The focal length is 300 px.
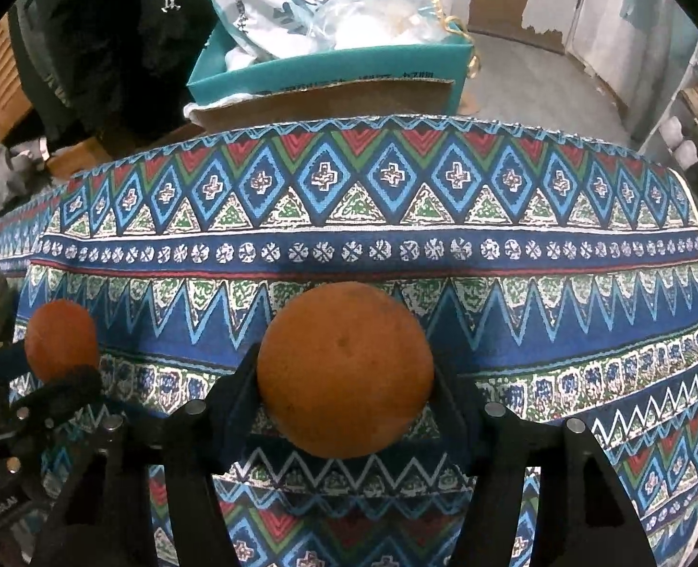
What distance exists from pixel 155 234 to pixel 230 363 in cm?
9.8

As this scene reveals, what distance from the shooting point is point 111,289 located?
0.487 feet

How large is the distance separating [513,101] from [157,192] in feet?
3.35

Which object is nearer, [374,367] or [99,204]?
[374,367]

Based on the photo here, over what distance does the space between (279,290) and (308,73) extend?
0.27 meters

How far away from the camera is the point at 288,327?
0.09m

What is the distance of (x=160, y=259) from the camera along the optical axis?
0.15m

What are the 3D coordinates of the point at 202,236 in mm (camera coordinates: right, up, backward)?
(-85, 27, -155)

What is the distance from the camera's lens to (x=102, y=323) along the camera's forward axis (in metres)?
0.14

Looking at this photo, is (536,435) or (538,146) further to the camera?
(538,146)

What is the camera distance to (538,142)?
0.14 metres

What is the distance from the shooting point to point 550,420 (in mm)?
113

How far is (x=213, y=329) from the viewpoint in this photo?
0.14 metres

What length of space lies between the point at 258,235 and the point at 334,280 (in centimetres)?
4.9

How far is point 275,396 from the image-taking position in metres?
0.09

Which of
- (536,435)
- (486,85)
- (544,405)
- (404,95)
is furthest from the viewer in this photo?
(486,85)

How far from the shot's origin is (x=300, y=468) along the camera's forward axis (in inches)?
4.68

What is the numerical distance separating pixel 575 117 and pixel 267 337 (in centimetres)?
119.4

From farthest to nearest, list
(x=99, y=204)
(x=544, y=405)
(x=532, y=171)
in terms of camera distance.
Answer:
(x=99, y=204) → (x=532, y=171) → (x=544, y=405)

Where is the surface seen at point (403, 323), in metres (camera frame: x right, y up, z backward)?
(0.017, -0.013, -0.094)

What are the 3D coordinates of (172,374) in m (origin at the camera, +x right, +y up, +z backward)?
(-0.095, -0.050, -0.135)

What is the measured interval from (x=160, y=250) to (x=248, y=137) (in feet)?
0.29

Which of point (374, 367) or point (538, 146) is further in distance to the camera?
point (538, 146)
